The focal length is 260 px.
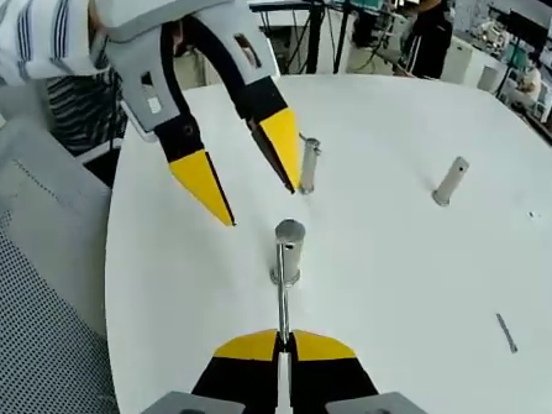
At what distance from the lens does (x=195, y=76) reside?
2392 millimetres

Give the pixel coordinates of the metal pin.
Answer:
(288, 250)

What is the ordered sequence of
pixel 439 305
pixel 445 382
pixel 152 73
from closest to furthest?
pixel 152 73 < pixel 445 382 < pixel 439 305

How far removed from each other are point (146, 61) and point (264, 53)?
68 mm

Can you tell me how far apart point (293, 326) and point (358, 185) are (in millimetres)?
180

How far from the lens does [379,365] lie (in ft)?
0.545

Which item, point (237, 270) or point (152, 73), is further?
point (237, 270)

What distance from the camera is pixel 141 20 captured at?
9.7 cm

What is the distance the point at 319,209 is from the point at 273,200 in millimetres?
49

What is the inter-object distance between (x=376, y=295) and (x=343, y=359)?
0.464ft

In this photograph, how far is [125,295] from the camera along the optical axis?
0.196 meters

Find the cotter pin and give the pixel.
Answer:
[283, 297]

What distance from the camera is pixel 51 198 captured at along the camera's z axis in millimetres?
195

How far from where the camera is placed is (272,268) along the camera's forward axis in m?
0.223

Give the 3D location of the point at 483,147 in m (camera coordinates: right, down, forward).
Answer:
(0.416, -0.123, 0.395)

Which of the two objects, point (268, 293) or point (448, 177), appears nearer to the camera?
point (268, 293)

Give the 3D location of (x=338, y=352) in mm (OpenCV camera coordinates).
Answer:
(24, 55, 86)

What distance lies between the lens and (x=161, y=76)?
0.120 m

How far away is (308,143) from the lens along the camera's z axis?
0.788ft
